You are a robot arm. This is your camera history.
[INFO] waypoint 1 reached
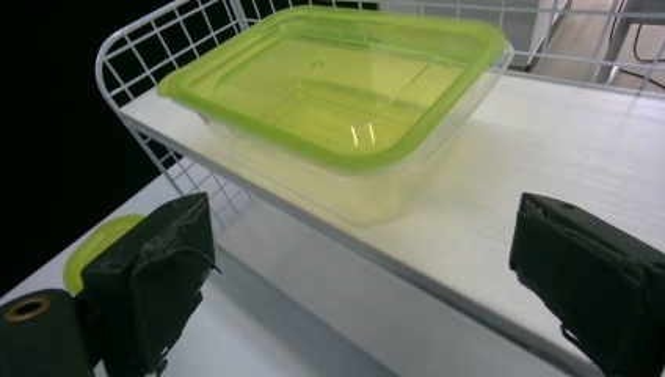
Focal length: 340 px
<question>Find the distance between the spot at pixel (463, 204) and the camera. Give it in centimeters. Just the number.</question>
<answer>15.2</answer>
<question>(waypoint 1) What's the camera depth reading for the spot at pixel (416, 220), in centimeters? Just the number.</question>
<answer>15.1</answer>
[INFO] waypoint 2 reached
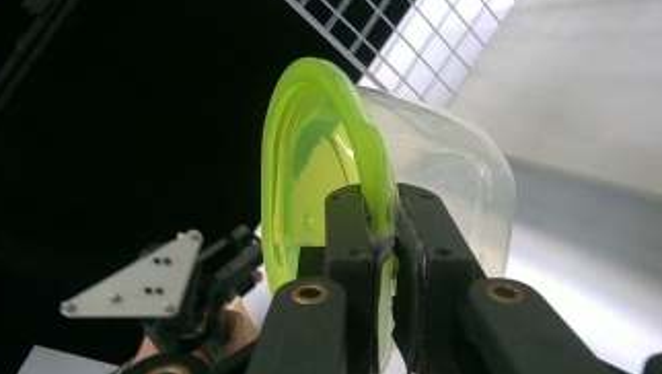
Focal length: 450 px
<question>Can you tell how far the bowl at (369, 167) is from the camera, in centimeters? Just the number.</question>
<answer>11.0</answer>
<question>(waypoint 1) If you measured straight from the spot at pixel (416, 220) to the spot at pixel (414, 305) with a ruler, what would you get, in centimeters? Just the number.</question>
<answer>18.9</answer>
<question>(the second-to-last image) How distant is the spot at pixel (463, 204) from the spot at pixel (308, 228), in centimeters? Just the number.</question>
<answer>26.2</answer>
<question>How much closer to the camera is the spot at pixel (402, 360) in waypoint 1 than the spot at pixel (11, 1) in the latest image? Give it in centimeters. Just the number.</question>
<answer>64.4</answer>
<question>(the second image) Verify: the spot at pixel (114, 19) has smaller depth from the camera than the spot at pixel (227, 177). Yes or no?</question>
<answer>yes</answer>
